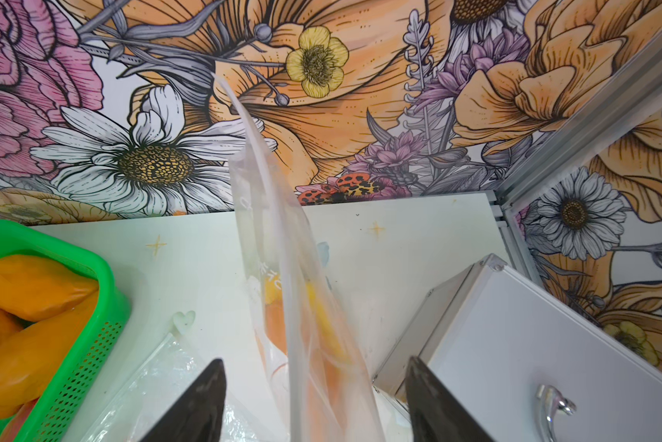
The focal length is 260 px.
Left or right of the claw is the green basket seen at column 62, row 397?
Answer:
left
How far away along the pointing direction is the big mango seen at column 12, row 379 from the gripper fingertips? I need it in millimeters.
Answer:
123 mm
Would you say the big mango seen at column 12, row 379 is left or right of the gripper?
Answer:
left
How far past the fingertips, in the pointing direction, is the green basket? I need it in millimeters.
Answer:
118 mm
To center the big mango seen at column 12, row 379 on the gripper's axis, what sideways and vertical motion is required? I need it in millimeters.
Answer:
left 345 mm, down 195 mm
